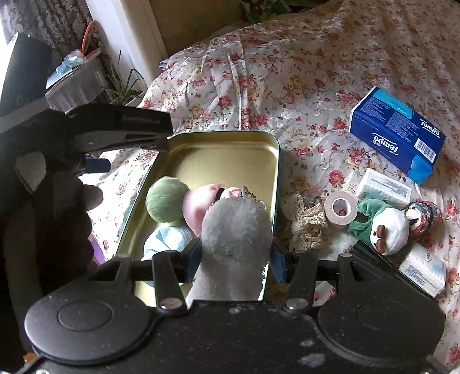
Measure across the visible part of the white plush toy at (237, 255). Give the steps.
Physical span ≈ 4.0 cm
Edges: (202, 247), (267, 262)
Span in pixels = √((267 - 202)² + (262 - 247)²) = 67 px
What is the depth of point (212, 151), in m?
0.366
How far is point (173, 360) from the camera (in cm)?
3.6
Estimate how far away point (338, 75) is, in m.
0.402
